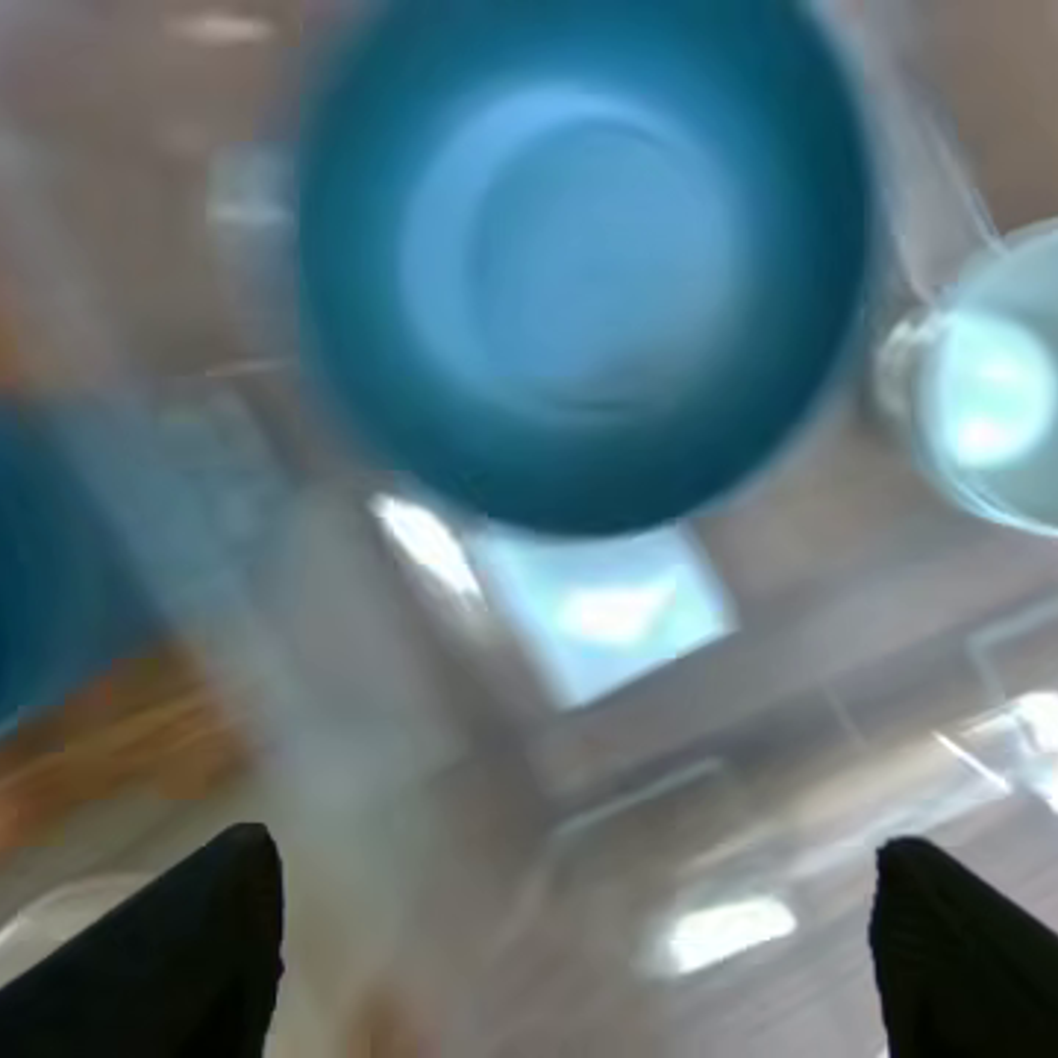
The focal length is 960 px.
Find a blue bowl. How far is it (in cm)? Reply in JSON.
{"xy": [583, 248], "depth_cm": 31.1}
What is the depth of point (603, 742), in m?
0.371
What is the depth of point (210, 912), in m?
0.077
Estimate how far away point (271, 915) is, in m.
0.093
